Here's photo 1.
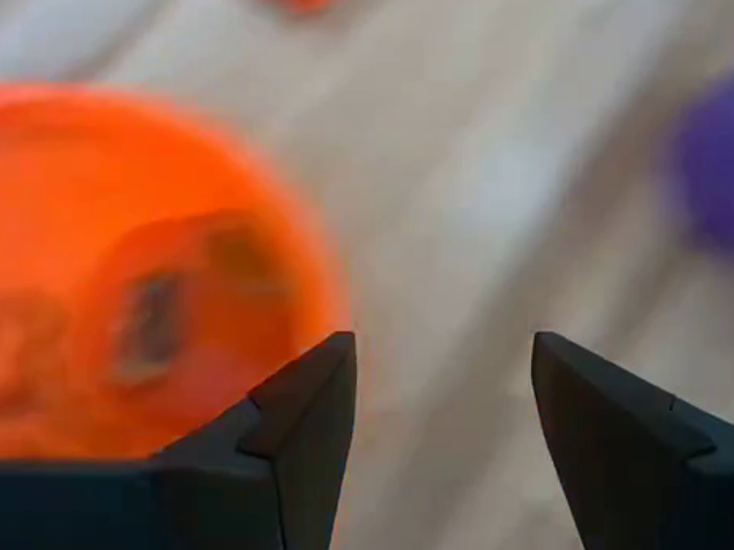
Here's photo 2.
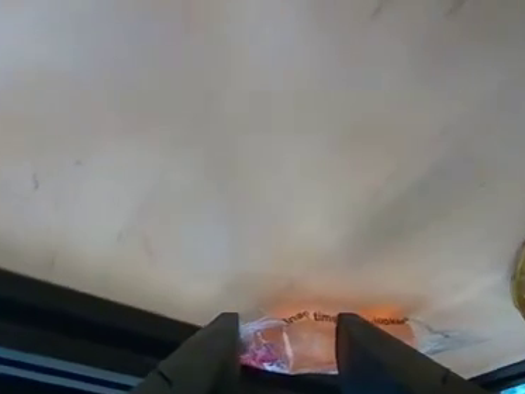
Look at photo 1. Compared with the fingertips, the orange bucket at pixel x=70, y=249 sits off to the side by 0.156 m left.
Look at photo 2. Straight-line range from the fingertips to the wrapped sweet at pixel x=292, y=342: 0.010 m.
